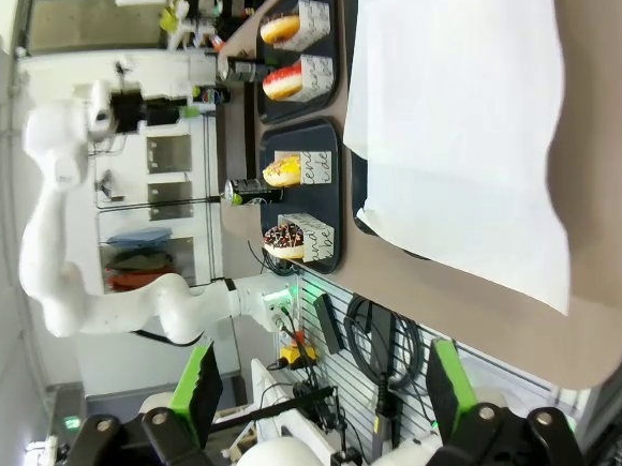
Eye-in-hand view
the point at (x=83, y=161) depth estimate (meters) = 0.64
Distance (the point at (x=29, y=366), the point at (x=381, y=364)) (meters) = 4.73
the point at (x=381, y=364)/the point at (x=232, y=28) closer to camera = point at (x=381, y=364)
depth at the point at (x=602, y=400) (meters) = 0.41
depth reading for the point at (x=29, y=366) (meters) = 3.62
